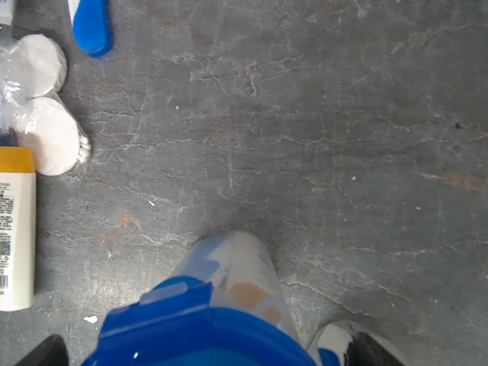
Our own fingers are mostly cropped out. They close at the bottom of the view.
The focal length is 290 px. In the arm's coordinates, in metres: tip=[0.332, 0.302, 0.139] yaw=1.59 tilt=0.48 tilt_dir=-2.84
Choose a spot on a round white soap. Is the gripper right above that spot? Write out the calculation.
Round white soap: pixel (42, 50)
Spot straight below the gripper: (210, 349)
Offset right in the image ≈ -0.148 m
Offset up in the image ≈ 0.144 m
Image right, in the arm's axes = (cos(yaw), sin(yaw)) = (cos(1.59), sin(1.59)) = (-0.019, 1.000)
Image up, in the arm's axes = (-sin(yaw), cos(yaw)) = (-1.000, -0.019)
Move = offset right * image right + offset up * image up = -0.148 * (-0.019, 1.000) + 0.144 * (-1.000, -0.019) = (-0.141, -0.151) m
Goal = tip + move = (0.332, 0.302) + (-0.141, -0.151) = (0.191, 0.151) m
Distance to move = sqrt((-0.141)^2 + (-0.151)^2) = 0.207 m
Lined up (within 0.02 m)? 0.207 >= 0.02, so no
